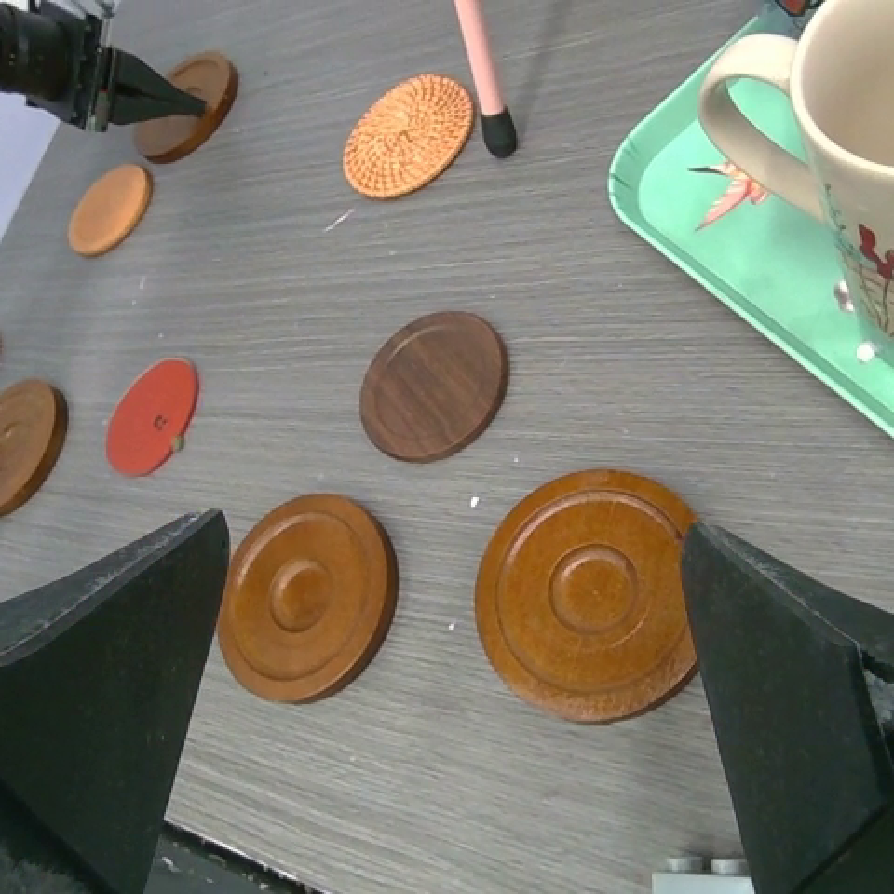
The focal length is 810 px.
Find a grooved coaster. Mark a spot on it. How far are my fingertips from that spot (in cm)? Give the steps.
Where the fingertips would meet: pixel (446, 541), depth ≈ 14.9 cm
Grooved coaster: pixel (410, 131), depth ≈ 53.1 cm
Ahead = object depth - fingertip depth = 53.1 - 14.9 = 38.2 cm
Right of the fingertips ≈ -3.2 cm
Down from the fingertips ≈ -22.8 cm
Straight-line distance = √(ahead² + right² + down²) = √(38.2² + (-3.2)² + (-22.8)²) = 44.6 cm
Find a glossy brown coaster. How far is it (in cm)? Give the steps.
Pixel: (582, 619)
Opposite edges: (583, 472), (586, 721)
Apparent size = √((586 - 583)² + (721 - 472)²) = 249 px
Real size ≈ 10.8 cm
Distance from the camera = focal length × real size / apparent size = 810 × 10.8 / 249 = 35.1 cm
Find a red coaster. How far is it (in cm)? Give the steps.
Pixel: (153, 414)
Opposite edges: (129, 476), (174, 358)
Apparent size = √((174 - 129)² + (476 - 358)²) = 126 px
Real size ≈ 8.7 cm
Distance from the camera = focal length × real size / apparent size = 810 × 8.7 / 126 = 55.9 cm
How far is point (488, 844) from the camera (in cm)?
33.4
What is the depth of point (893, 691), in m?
0.077
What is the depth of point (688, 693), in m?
0.321
